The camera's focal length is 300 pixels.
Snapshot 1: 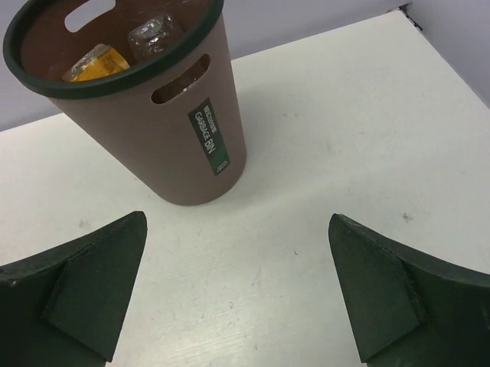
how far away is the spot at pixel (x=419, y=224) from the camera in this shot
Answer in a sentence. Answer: I'd say 36.3 cm.
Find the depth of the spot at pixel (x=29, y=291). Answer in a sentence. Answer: The spot at pixel (x=29, y=291) sits about 6.8 cm away.
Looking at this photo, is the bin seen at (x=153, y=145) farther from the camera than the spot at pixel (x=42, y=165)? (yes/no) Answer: No.
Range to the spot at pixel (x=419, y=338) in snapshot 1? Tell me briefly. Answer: Somewhere near 7.5 cm.
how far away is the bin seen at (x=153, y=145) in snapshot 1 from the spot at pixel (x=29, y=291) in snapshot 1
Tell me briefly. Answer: Around 23.1 cm.
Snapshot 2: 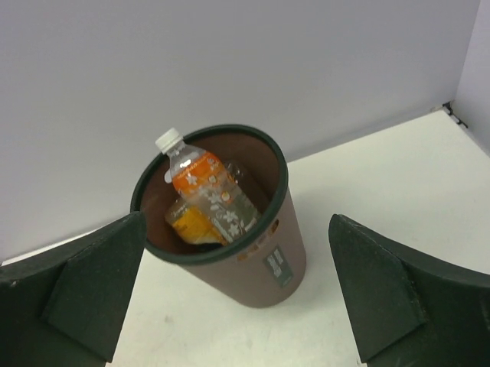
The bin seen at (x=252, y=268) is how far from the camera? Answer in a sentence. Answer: I'd say 34.4 cm.
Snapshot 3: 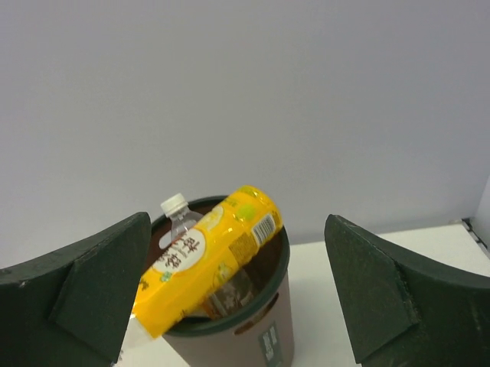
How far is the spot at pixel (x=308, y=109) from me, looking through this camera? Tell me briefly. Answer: Around 47.9 cm.
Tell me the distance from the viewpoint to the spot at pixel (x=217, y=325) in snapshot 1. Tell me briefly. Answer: About 34.7 cm.
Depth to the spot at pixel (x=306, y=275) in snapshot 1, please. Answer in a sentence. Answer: That's 35.7 cm.
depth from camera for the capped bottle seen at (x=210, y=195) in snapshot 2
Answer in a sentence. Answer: The camera is 35.0 cm from the capped bottle seen at (x=210, y=195) in snapshot 2.
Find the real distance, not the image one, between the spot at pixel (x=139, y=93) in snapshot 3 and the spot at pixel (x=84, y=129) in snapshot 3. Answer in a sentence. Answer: I get 12.2 cm.
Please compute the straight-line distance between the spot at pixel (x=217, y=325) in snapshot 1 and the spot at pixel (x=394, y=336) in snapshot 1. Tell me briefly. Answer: About 29.7 cm apart.
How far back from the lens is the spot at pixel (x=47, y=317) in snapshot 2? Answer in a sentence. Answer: I'd say 7.4 cm.
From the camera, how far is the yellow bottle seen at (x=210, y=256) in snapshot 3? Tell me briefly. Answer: 27.5 cm or so.
